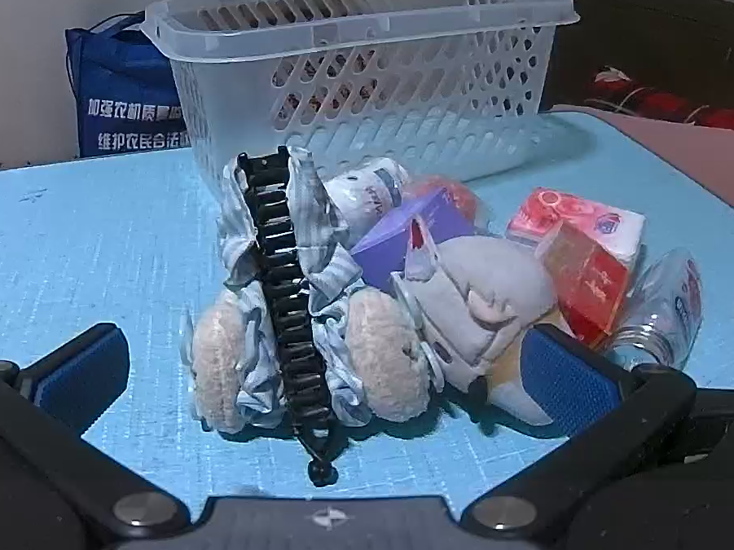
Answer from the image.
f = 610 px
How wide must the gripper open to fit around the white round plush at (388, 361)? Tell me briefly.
1.0 inches, roughly.

